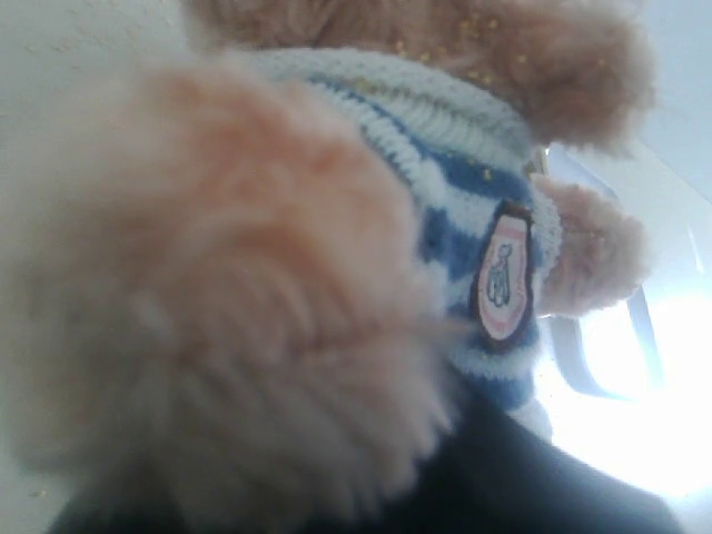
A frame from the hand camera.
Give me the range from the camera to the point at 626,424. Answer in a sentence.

Seen from the camera, the point at 626,424 lies at a depth of 52.2 cm.

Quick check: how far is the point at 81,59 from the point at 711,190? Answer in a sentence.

The distance separating the point at 81,59 and the point at 711,190 is roughly 132.9 cm.

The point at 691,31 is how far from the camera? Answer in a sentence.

The camera sees the point at 691,31 at a depth of 82.5 cm.

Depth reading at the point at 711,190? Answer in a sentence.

The point at 711,190 lies at roughly 122.0 cm from the camera.

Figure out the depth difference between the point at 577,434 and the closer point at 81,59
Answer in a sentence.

Relative to the point at 81,59, the point at 577,434 is further back by 19.9 cm.

